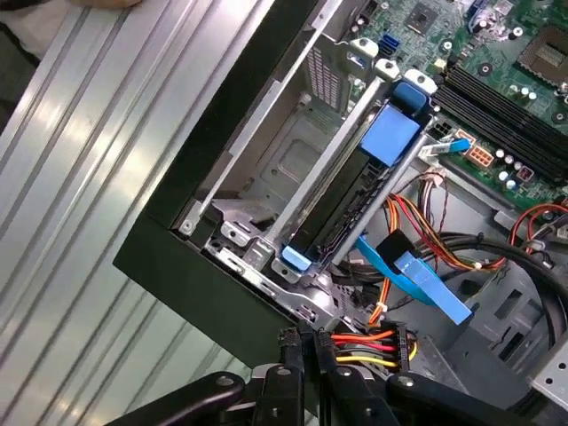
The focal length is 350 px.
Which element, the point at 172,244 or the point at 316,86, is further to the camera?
the point at 316,86

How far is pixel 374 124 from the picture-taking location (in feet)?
0.605

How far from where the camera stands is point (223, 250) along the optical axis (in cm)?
18.9

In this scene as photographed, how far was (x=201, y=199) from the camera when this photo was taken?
0.192 metres

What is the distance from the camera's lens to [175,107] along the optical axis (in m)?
0.366

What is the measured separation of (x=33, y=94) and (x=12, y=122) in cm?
4.0

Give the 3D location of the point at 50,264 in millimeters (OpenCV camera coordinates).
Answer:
(-266, 54, 396)

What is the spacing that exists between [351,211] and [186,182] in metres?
0.091

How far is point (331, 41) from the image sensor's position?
18.7 cm

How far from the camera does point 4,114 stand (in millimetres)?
751

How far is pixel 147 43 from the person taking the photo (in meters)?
0.365

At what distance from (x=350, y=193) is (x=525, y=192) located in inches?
8.32

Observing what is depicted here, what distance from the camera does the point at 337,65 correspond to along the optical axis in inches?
8.55

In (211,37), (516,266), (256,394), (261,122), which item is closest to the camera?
(256,394)

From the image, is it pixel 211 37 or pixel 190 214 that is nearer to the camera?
pixel 190 214

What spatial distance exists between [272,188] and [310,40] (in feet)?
0.605

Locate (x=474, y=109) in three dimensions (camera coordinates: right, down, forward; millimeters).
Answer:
(166, -94, 303)
